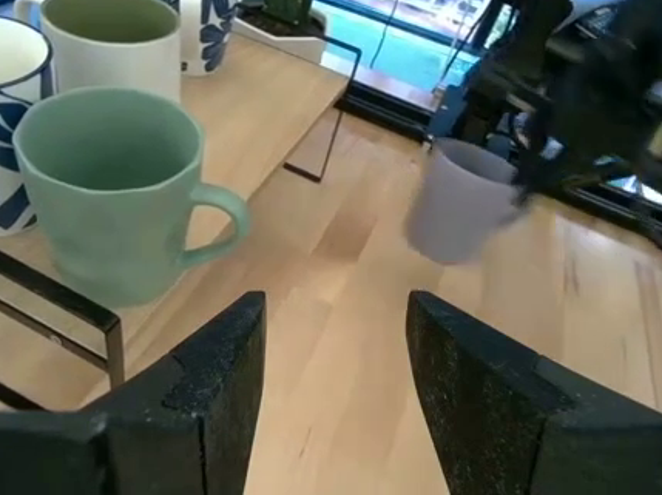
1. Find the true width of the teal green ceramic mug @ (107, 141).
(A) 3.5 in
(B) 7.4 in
A
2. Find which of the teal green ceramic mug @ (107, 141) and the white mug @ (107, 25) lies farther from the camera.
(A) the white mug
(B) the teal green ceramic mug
A
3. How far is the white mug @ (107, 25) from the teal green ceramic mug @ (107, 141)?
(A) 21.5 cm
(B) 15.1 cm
B
